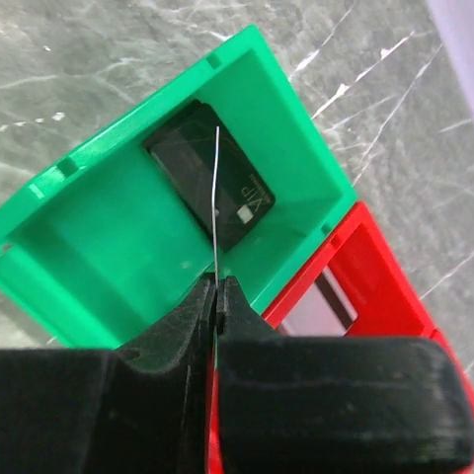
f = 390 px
From the fingertips, the distance to the green tray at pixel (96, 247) comes to 12.2 centimetres.
Measured along the approach axis, the fingertips are short of the black card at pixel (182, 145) by 12.4 centimetres.
The side offset from the fingertips to the black card works out to 3.2 centimetres to the left.
